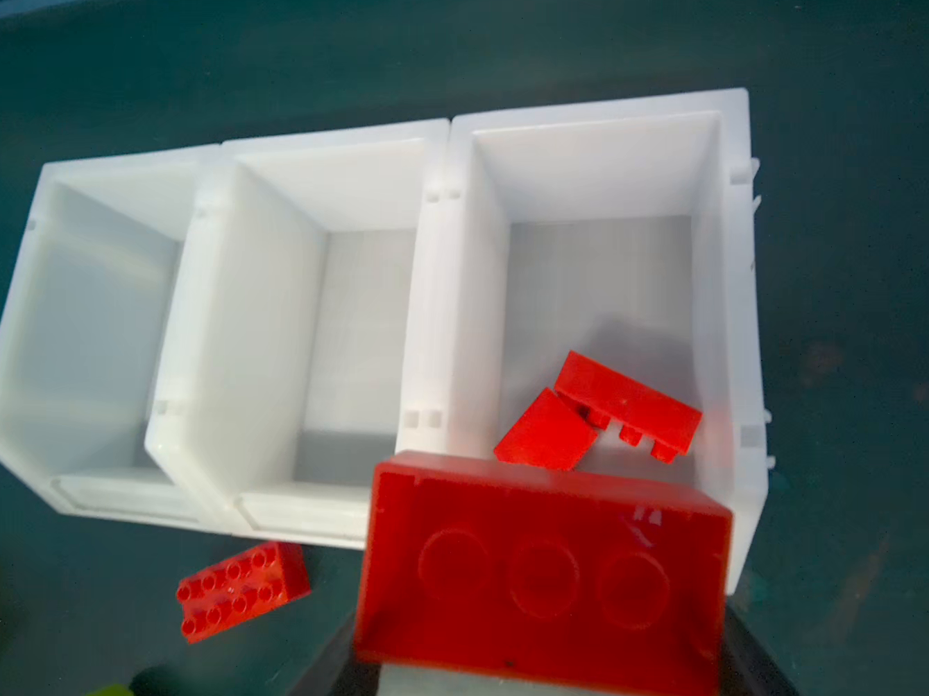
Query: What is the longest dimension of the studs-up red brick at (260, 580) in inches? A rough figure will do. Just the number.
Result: 3
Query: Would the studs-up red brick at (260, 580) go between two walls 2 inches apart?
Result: Yes.
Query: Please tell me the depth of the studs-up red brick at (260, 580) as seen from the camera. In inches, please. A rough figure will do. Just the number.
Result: 10
